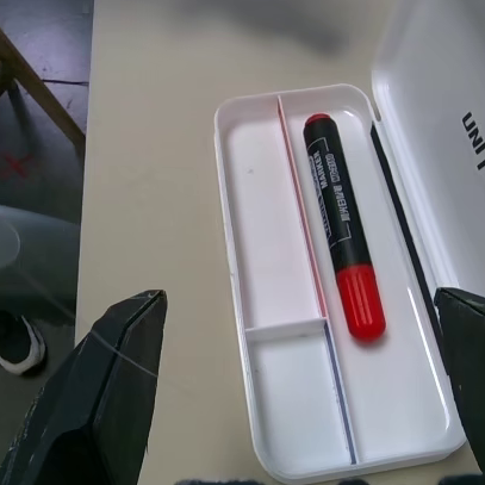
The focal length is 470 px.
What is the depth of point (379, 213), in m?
0.23
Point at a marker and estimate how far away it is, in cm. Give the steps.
Location: (350, 256)
Edges: (326, 232), (361, 223)
Span in pixels = √((361 - 326)² + (232 - 223)²) = 36 px
Physical span ≈ 1.6 cm
Distance = focal length × physical span / span in pixels = 470 × 1.6 / 36 = 20.9 cm
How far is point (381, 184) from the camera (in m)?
0.24
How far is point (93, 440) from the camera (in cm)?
7.5
